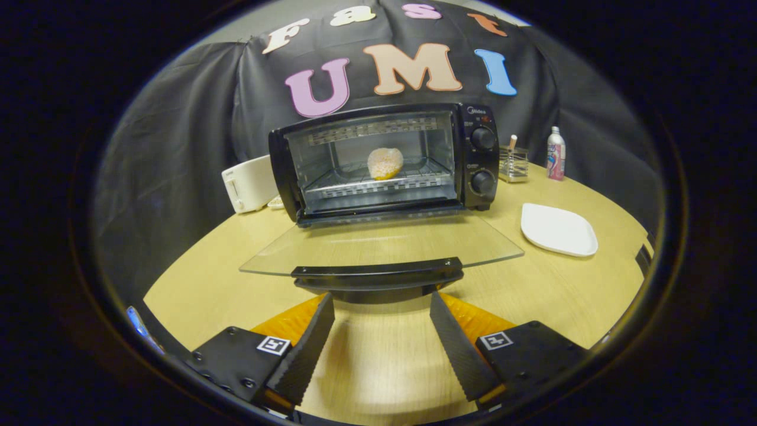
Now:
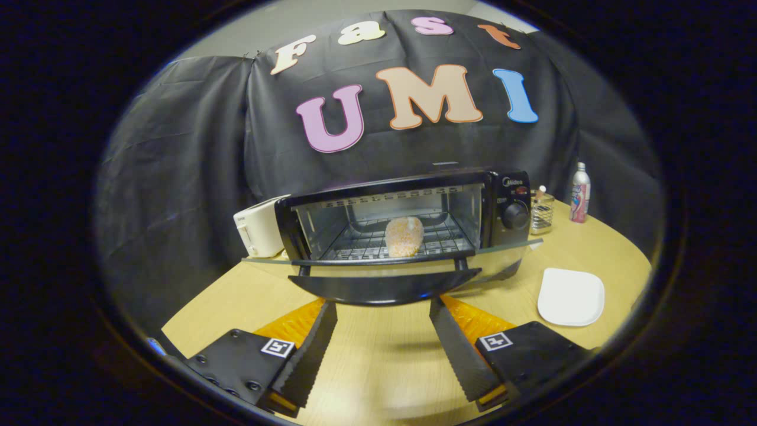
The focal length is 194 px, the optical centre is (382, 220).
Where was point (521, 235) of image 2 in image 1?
[491, 158]
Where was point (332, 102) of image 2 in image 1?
[320, 73]
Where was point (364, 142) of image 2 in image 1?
[348, 106]
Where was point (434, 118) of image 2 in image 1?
[416, 86]
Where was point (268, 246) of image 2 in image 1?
[254, 198]
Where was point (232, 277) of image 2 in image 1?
[216, 235]
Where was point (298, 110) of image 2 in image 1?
[287, 81]
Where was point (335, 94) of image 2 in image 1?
[323, 67]
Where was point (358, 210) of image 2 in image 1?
[342, 155]
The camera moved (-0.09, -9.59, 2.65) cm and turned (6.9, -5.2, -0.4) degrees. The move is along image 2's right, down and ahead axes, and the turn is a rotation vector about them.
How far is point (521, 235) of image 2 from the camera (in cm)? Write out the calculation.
In image 1: (491, 158)
Lens distortion: too large to triangulate
Depth by eye ≈ 20.6 cm
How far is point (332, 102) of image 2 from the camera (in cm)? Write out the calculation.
In image 1: (320, 73)
Lens distortion: too large to triangulate
Depth by eye ≈ 61.2 cm
